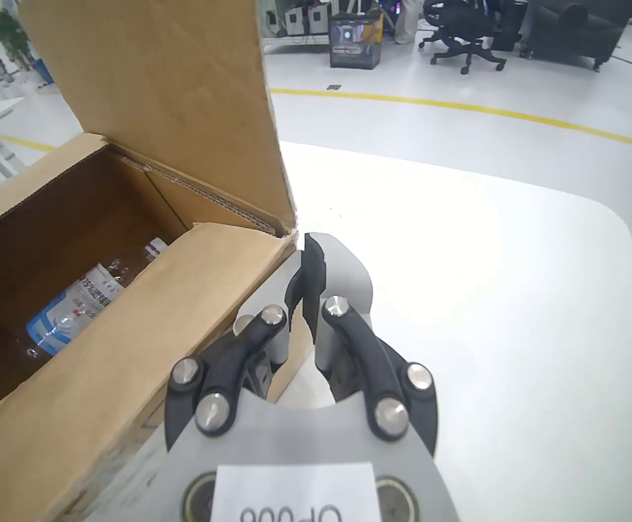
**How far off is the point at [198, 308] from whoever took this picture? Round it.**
10 centimetres

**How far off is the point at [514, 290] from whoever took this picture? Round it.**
24 centimetres

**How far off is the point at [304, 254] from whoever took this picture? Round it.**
11 centimetres

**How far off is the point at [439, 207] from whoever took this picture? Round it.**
32 centimetres

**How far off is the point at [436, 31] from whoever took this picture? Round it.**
204 centimetres

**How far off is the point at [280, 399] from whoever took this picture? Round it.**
22 centimetres

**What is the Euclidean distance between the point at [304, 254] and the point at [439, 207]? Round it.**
28 centimetres

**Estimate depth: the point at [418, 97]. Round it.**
172 centimetres

